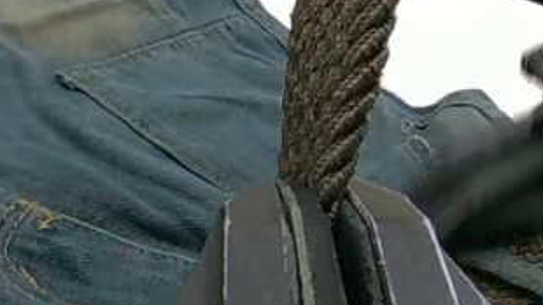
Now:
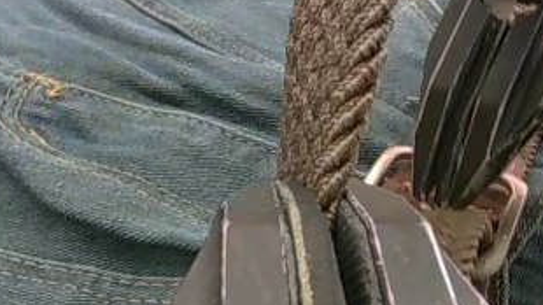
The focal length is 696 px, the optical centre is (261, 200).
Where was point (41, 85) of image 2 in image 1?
[33, 214]
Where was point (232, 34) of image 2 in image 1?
[227, 164]
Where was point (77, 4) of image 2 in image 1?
[73, 122]
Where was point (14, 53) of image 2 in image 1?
[5, 175]
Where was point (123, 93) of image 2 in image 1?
[119, 229]
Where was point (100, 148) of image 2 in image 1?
[95, 293]
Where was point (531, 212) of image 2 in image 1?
out of view
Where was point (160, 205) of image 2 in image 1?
out of view
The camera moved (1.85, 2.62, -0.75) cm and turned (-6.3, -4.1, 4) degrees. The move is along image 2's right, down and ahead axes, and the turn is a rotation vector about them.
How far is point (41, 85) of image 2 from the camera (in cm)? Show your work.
Same point in image 1: (33, 214)
Lens distortion: small
Corrected for the turn = (33, 214) rotated by (6.3, 4.1, -4) degrees = (85, 152)
Shift in y = 152 − 85 = 67 px
Pixels from centre = 152 − 200 = -48 px
Depth = (focal length × move down − pixels from centre × move ahead) / shift = (696 × 2.62 − (-48) × (-0.75)) / 67 = (1823.52 − 36) / 67 = 1787.52 / 67 = 26.7 cm
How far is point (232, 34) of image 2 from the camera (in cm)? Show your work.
Same point in image 1: (227, 164)
Lens distortion: small
Corrected for the turn = (227, 164) rotated by (6.3, 4.1, -4) degrees = (272, 87)
Shift in y = 87 − 34 = 53 px
Pixels from centre = 87 − 200 = -113 px
Depth = (focal length × move down − pixels from centre × move ahead) / shift = (696 × 2.62 − (-113) × (-0.75)) / 53 = (1823.52 − 84.75) / 53 = 1738.77 / 53 = 32.8 cm
